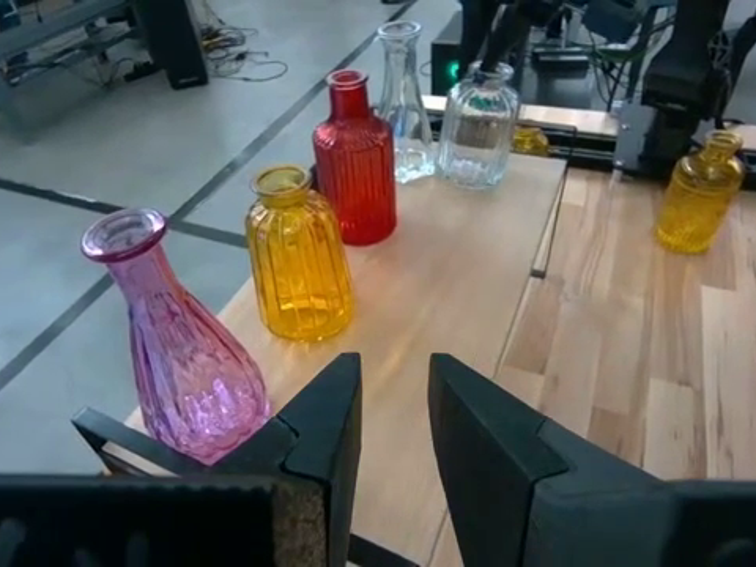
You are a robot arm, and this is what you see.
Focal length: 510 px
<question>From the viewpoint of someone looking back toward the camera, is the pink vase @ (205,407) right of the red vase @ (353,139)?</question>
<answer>Yes.</answer>
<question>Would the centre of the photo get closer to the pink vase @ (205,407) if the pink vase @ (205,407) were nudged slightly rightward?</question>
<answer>Yes.</answer>
